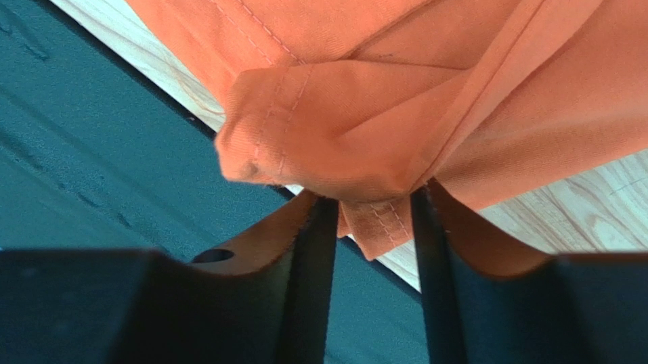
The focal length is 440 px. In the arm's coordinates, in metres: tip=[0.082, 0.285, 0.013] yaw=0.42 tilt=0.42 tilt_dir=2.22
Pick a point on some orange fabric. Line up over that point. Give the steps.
Orange fabric: pixel (475, 32)
Spot straight below the gripper: (376, 169)
Error right in the image ≈ 0.030 m
Error up in the image ≈ 0.049 m
Image right, in the arm's axes = (cos(yaw), sin(yaw)) = (cos(0.42), sin(0.42)) = (0.913, 0.408)
Image up, in the arm's axes = (-sin(yaw), cos(yaw)) = (-0.408, 0.913)
Move = error right × image right + error up × image up = 0.030 × (0.913, 0.408) + 0.049 × (-0.408, 0.913) = (0.007, 0.057) m
New position = tip + move = (0.082, 0.285) + (0.007, 0.057) = (0.089, 0.342) m
Distance to move = √(0.007² + 0.057²) = 0.057 m
Lined up to begin with (within 0.02 m)? 0.057 ≥ 0.02, so no
